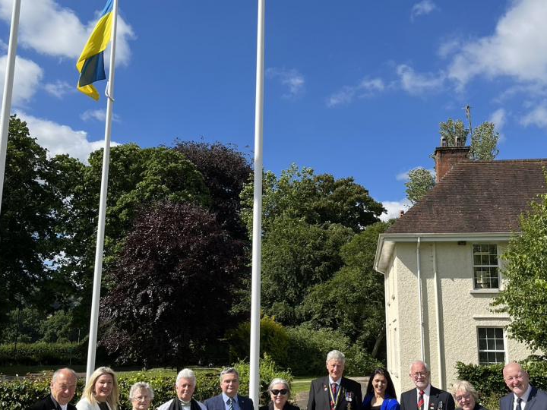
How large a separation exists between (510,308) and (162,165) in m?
26.2

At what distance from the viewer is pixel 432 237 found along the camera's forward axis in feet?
66.3

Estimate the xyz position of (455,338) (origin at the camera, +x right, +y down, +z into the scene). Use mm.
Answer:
(6471, 4742, 20038)

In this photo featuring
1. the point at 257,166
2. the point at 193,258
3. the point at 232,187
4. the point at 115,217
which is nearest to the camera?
the point at 257,166

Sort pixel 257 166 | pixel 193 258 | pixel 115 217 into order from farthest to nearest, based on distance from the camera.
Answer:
pixel 115 217, pixel 193 258, pixel 257 166

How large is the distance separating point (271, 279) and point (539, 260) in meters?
26.9

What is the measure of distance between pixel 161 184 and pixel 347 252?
41.3ft

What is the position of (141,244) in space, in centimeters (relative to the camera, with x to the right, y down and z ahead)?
(-421, 127, 1801)

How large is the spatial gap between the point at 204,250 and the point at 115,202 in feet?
64.3

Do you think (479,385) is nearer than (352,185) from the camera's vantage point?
Yes

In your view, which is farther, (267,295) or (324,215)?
(324,215)

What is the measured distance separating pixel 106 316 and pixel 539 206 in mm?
13282

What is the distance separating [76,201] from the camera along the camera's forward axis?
35736 millimetres

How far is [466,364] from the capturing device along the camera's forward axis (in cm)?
1965

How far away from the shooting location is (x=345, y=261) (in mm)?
36181

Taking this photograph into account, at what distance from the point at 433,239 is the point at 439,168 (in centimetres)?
530

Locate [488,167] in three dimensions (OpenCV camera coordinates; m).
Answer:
(8.99, -1.57, 23.52)

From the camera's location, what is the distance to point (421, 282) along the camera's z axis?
20.5 metres

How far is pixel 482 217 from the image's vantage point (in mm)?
20896

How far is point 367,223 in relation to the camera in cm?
4943

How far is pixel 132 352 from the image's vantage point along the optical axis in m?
18.1

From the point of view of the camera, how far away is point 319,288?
3625 cm
